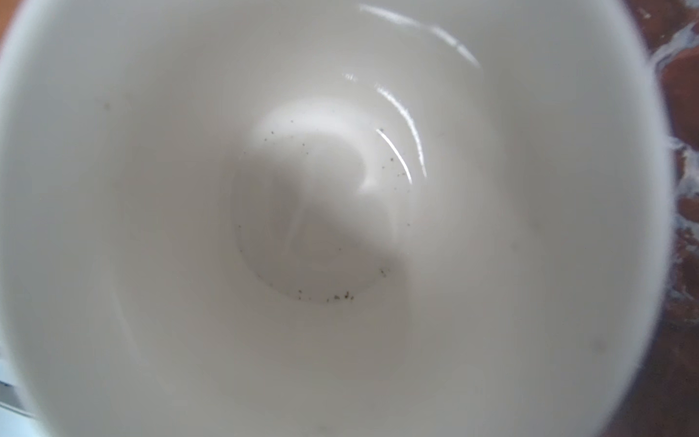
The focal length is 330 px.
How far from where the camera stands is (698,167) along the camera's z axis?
0.155 m

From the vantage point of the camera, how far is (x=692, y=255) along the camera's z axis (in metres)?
0.155

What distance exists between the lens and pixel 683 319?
0.510 feet

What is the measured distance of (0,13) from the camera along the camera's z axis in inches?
5.12

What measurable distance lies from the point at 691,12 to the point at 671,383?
14.7cm

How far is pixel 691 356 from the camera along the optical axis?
156 millimetres

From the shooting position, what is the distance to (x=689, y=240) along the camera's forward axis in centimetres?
15.5

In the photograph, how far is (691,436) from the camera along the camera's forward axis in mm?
156

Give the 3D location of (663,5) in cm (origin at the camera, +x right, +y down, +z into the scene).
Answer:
(13.3, -8.6, 15.4)

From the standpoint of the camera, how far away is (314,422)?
0.248 feet

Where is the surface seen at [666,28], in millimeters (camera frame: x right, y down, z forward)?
(134, -76, 154)

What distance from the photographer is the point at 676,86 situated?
6.08 inches

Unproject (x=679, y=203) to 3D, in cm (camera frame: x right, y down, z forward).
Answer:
(13.8, -0.6, 15.5)
